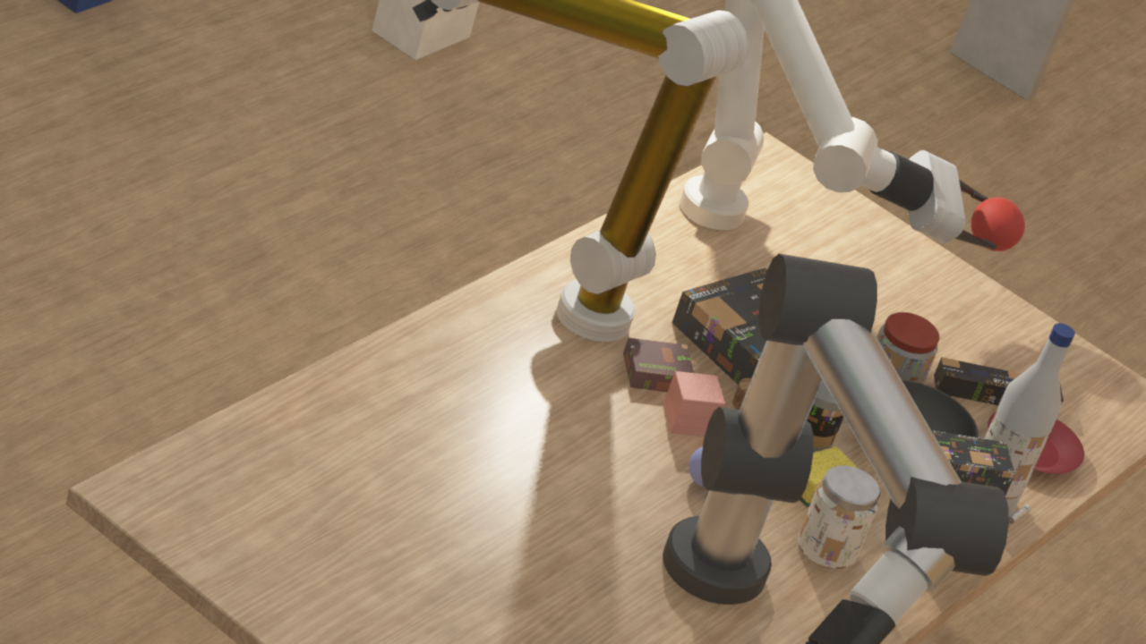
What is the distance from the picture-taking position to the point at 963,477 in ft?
12.408

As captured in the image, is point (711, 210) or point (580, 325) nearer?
point (580, 325)

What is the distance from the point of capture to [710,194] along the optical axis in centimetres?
434.1

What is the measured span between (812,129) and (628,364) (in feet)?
1.408

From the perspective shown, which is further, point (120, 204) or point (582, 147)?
point (582, 147)

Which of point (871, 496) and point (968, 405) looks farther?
point (968, 405)

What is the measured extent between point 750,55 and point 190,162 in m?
1.794

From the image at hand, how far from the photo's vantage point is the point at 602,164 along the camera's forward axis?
6.070 meters

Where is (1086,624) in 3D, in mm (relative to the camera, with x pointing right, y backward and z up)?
(919, -5268, -543)

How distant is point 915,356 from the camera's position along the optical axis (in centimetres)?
408.3

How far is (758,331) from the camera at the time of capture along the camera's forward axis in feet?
13.361

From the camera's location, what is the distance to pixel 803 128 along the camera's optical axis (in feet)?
20.960

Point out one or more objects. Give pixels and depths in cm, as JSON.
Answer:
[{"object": "box", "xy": [654, 363], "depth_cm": 399.9}, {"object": "bottle", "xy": [1030, 410], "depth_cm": 385.2}]

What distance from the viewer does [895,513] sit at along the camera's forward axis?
11.183ft

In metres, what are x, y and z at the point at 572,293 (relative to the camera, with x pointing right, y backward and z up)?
(-0.001, -4.070, 0.039)

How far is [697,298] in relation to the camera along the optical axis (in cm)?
409.8

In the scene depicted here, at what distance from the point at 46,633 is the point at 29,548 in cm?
19.4

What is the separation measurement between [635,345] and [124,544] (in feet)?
2.735
